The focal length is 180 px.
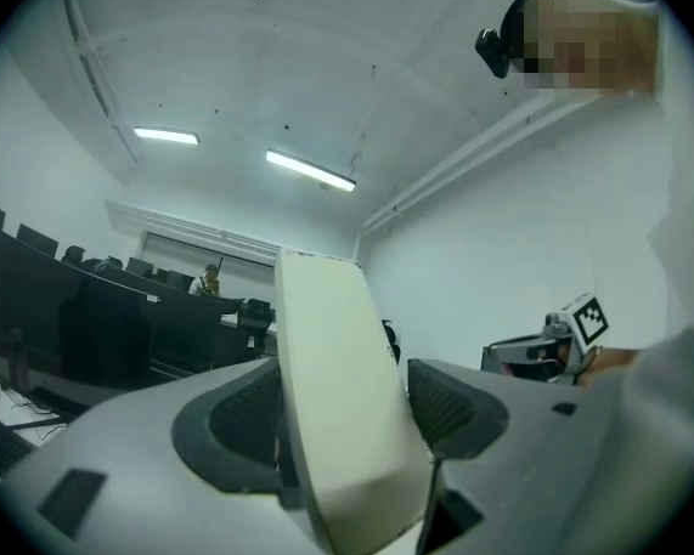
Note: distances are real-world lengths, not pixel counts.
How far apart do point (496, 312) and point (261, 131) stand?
357.8 centimetres

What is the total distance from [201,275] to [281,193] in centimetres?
230.3

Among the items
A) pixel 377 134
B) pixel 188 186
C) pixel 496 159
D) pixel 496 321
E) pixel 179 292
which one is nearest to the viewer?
pixel 179 292

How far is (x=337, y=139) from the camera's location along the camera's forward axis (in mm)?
2147

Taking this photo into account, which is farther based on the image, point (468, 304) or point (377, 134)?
point (377, 134)

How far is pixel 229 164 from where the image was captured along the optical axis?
266.8 centimetres

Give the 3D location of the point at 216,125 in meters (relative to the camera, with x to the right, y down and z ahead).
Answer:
(-1.990, -2.298, 1.893)

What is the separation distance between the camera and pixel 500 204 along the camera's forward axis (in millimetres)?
1354

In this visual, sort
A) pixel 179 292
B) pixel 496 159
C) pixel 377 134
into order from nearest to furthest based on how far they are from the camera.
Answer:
1. pixel 179 292
2. pixel 496 159
3. pixel 377 134

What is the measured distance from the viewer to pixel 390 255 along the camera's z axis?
302.6 centimetres

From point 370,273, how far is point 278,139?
2809 millimetres

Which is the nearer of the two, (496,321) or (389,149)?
(496,321)

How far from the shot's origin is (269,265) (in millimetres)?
3489

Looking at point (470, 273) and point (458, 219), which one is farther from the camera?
point (458, 219)

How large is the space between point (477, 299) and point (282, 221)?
3421 millimetres

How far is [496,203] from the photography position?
1.393 metres

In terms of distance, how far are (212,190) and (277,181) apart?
1.391m

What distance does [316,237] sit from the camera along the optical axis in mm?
3671

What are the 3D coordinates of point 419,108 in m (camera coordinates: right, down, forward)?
(0.852, -1.932, 1.536)

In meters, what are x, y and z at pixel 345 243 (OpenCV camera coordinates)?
(-0.025, -0.738, 3.899)

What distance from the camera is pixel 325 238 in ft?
12.253

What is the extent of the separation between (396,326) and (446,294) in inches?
34.31

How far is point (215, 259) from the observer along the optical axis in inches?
122.71
